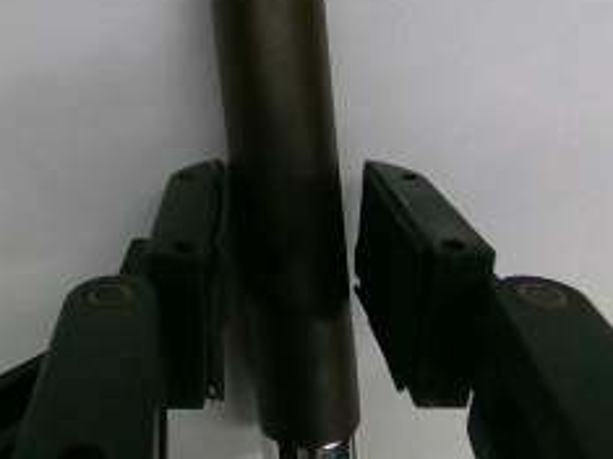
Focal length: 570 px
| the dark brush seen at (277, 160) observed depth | 8.3cm |
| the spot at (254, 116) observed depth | 8.2cm |
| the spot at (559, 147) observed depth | 12.6cm |
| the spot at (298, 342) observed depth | 8.8cm |
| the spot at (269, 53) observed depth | 7.9cm |
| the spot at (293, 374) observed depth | 8.9cm |
